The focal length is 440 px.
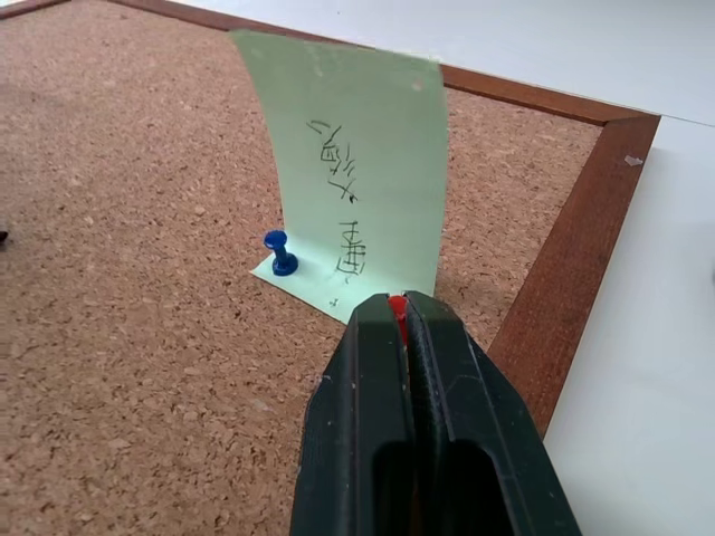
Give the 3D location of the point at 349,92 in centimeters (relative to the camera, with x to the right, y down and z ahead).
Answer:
(-0.1, -3.8, 9.3)

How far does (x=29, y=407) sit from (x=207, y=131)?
12.1 centimetres

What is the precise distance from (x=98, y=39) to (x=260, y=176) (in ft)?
0.598

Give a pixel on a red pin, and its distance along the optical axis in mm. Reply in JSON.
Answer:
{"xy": [396, 304], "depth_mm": 95}

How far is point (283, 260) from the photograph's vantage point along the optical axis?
0.124 metres

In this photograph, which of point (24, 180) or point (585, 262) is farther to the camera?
point (24, 180)

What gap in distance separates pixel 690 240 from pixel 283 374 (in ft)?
0.476

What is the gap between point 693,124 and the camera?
0.674ft

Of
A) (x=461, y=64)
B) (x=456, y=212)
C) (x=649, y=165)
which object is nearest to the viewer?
(x=456, y=212)

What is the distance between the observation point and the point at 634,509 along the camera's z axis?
9.1 cm

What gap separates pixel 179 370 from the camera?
0.342 feet

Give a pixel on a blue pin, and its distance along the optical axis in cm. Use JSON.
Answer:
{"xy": [279, 254], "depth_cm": 12.1}

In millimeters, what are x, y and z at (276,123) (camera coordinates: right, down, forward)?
(-19, -36, 107)

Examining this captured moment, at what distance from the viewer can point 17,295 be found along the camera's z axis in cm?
12.1

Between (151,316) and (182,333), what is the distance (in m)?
0.011

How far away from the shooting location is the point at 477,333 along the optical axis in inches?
4.37

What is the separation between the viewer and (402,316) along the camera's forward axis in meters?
0.092

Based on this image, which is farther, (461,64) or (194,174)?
(461,64)

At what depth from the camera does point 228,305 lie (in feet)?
0.386
